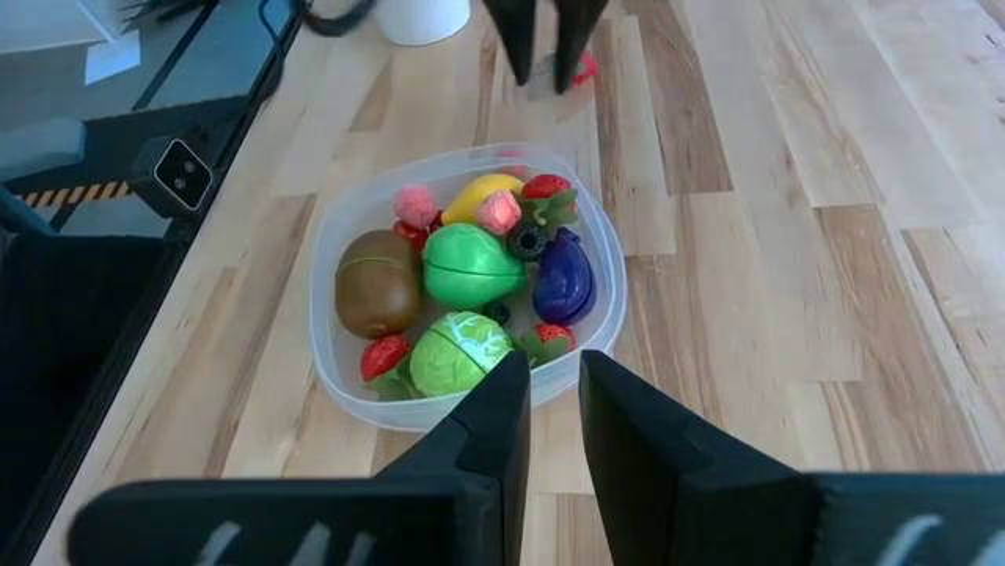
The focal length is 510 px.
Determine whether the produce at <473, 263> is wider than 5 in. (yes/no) no
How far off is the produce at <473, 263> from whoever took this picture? 11 in
